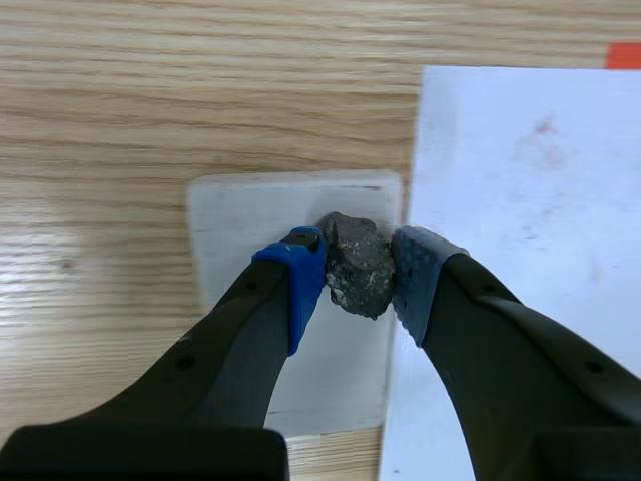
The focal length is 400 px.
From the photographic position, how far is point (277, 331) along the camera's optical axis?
0.356ft

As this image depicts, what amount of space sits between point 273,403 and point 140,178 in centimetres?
9.1

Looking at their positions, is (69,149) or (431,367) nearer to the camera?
(69,149)

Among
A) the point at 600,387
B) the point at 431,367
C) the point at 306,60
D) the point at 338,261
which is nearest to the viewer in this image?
the point at 600,387

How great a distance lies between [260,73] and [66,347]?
0.376ft

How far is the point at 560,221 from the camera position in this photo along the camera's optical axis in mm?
142

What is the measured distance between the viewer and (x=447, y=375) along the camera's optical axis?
11.6 cm

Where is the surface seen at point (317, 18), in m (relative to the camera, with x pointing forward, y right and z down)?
(0.106, -0.002, -0.062)

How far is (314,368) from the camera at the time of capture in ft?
0.467

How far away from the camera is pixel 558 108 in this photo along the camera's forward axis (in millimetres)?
124

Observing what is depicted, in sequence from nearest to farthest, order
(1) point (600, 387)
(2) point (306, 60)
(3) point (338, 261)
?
(1) point (600, 387) → (2) point (306, 60) → (3) point (338, 261)

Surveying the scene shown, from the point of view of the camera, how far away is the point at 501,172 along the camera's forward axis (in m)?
0.131

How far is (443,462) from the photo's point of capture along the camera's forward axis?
0.188 meters

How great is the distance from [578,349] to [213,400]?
72mm

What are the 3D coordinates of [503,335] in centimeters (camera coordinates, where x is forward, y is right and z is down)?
(8.8, 4.0, 2.0)

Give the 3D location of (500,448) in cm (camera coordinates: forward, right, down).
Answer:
(8.9, 4.0, 4.6)

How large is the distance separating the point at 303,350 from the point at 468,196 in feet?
0.254

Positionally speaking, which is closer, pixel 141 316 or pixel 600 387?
pixel 600 387

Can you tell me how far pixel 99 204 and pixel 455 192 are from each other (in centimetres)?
11.3

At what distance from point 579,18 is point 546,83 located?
0.061 feet

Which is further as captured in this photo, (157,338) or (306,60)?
(157,338)

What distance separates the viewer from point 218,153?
0.118 metres

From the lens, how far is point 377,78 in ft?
0.376
